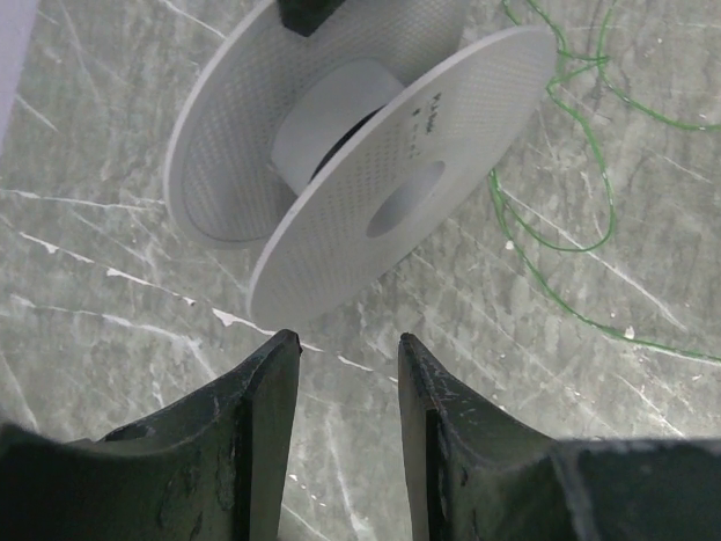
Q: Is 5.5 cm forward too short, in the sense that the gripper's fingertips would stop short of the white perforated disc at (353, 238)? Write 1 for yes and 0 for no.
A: 1
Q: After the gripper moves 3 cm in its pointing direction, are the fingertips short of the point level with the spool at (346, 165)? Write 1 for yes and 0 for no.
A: 1
